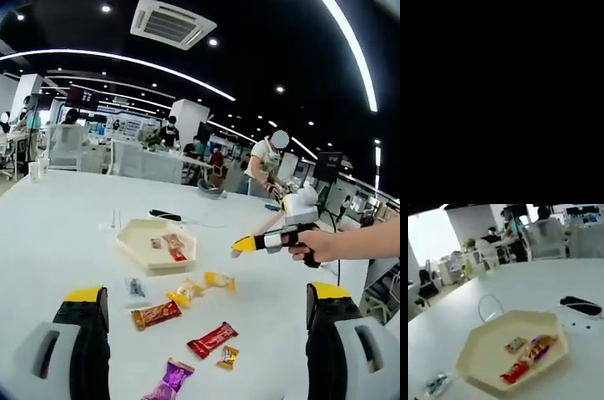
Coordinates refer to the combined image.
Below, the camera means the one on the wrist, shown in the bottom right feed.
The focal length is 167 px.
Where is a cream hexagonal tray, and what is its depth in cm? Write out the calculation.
Location: (478, 359)
Endpoints: (461, 376), (560, 322)
Span in pixels = sqrt((560 - 461)^2 + (376 - 322)^2) = 113 px
Real span: about 22.3 cm
Depth = focal length * real span / span in pixels = 167 * 22.3 / 113 = 33.0 cm
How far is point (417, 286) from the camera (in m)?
2.046
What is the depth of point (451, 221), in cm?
470.9
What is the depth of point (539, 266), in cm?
80.0
